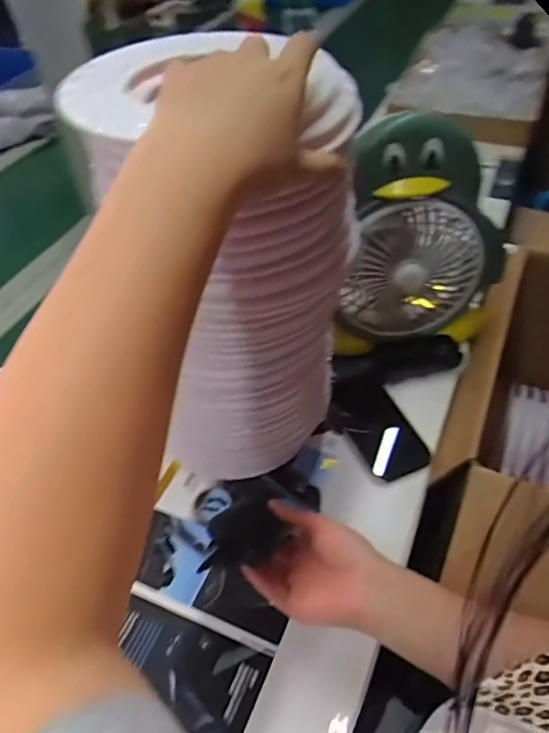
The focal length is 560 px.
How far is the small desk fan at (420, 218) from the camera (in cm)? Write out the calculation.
Edges: (432, 113), (408, 340)
Physical size ≈ 27.8 cm
Size in pixels = sqrt((432 - 408)^2 + (340 - 113)^2) = 228 px
Depth = focal length * physical size / size in pixels = 560 * 27.8 / 228 = 68.3 cm
